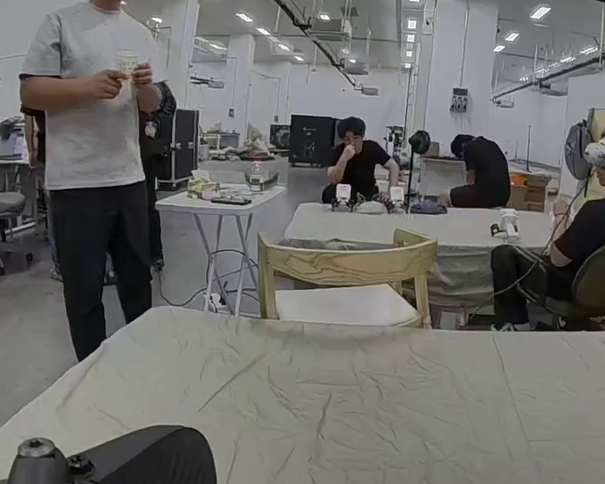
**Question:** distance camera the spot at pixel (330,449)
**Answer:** Around 0.737 m

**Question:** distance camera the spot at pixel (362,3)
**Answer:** Around 7.672 m

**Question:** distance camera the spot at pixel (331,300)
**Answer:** Around 1.530 m

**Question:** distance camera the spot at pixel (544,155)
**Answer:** Around 6.965 m

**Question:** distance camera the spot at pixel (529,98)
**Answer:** Around 6.910 m

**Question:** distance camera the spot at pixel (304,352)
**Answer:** Around 1.097 m

